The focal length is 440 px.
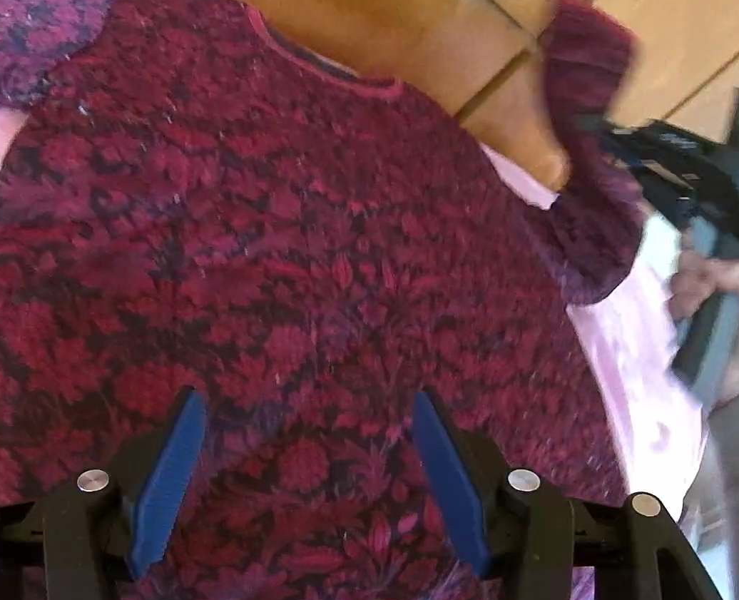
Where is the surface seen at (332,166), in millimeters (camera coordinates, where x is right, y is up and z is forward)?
(-18, 70, 225)

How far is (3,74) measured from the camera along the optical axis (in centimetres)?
11.7

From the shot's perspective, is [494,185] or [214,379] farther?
[494,185]

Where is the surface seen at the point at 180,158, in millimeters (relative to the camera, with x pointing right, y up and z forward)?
(-74, 56, 156)

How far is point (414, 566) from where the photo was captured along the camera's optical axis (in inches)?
5.21

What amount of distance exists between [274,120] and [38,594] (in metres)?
0.23

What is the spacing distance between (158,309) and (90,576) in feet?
0.29

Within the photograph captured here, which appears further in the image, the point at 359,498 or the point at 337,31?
the point at 337,31

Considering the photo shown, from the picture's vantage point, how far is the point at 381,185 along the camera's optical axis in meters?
0.24

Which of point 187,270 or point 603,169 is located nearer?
point 187,270

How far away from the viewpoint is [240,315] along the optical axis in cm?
14.2

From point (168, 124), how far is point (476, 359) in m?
0.18

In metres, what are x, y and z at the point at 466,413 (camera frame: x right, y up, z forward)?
(0.044, -0.050, 0.190)

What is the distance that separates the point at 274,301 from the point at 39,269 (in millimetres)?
81

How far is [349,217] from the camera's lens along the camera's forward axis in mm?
209

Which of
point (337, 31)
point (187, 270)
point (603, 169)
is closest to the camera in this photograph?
point (187, 270)

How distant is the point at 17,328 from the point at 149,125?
0.10 metres

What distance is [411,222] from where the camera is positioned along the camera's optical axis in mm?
244

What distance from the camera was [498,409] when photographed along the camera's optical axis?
0.21m

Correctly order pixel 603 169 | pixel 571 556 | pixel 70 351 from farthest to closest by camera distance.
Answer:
pixel 603 169 → pixel 70 351 → pixel 571 556

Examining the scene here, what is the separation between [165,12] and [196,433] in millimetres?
255

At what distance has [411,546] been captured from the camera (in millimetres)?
136

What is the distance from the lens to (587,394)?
0.29 meters
